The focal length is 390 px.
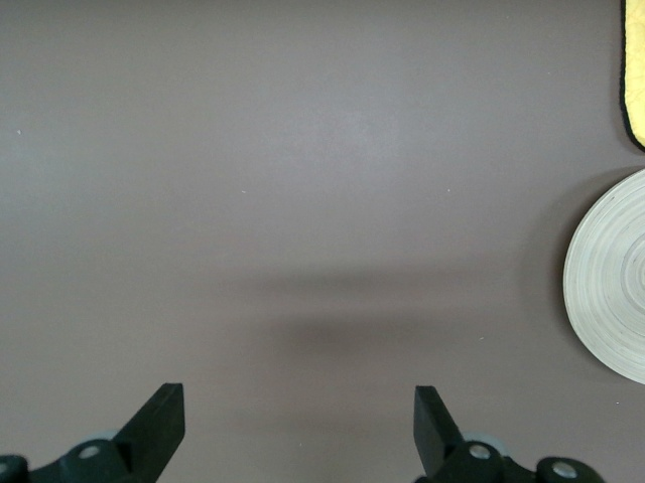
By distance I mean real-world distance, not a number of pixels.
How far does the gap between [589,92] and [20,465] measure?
62.3cm

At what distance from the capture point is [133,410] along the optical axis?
0.596 m

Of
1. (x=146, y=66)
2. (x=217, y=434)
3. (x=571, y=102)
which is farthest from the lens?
(x=217, y=434)

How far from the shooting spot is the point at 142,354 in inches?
22.93

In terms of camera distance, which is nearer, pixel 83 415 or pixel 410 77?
pixel 410 77

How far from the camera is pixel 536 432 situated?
555mm

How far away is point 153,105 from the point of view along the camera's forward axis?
0.533 meters

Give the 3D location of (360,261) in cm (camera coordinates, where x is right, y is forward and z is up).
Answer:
(4.8, 53.9, -2.1)

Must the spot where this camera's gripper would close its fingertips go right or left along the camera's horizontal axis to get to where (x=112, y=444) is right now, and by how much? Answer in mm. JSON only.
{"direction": "left", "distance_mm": 49}

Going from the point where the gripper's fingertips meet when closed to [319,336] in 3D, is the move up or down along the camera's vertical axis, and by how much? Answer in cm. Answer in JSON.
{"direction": "down", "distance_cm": 6.7}

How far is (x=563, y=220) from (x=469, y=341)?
20.6 cm

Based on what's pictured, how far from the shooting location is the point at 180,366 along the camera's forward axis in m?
0.580

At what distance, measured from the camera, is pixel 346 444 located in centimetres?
57.7

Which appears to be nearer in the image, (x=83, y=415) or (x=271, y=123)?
(x=271, y=123)

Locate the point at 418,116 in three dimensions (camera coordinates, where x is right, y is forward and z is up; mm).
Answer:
(122, 511, 170)

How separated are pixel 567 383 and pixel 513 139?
0.348 meters

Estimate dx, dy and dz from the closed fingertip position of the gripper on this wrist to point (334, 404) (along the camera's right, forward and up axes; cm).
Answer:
(2.3, 40.5, -16.9)

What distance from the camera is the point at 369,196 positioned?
0.528 metres

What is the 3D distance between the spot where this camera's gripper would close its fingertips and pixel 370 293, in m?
0.387

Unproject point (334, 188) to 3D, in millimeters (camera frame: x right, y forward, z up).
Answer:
(11, 529, 78)

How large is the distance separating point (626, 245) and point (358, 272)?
344 mm

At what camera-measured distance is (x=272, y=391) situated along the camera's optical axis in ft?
1.883

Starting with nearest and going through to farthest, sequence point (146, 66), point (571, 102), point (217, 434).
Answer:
point (571, 102) → point (146, 66) → point (217, 434)

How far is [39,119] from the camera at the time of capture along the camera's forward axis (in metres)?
0.547

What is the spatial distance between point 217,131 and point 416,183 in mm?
280

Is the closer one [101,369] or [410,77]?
[410,77]

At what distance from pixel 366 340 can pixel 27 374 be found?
0.527 meters
